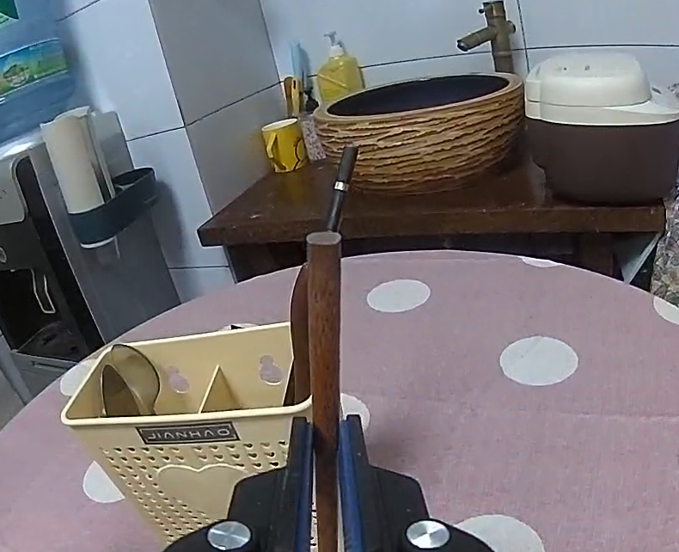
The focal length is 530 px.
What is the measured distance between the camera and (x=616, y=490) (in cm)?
30.1

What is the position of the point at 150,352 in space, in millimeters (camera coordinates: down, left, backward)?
(45, 112, -299)

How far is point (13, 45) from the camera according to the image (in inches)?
29.28

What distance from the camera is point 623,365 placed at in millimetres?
404

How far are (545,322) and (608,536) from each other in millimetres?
246

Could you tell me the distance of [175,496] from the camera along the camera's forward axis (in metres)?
0.265

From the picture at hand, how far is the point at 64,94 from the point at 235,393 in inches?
33.35

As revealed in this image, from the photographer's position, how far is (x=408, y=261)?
65.7 cm

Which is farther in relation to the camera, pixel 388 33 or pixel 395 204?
pixel 388 33

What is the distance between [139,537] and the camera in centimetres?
34.9

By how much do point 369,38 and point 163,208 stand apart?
0.590 meters

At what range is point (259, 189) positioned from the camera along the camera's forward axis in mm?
1077

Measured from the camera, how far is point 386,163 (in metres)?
0.810

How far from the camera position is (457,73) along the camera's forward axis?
109.3 cm

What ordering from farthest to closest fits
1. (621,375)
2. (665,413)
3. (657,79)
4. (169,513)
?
(657,79), (621,375), (665,413), (169,513)

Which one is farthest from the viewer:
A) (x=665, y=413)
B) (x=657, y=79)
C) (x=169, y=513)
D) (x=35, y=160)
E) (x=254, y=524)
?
(x=657, y=79)

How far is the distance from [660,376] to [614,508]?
0.144 m

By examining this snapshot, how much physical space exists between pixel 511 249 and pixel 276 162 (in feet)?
1.892

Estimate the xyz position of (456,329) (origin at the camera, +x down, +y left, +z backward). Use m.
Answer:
(0.052, -0.115, -0.508)

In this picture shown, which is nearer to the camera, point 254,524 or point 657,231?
point 254,524

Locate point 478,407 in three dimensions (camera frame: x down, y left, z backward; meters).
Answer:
(0.105, -0.113, -0.409)

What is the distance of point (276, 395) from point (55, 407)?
372mm

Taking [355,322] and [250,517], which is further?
[355,322]
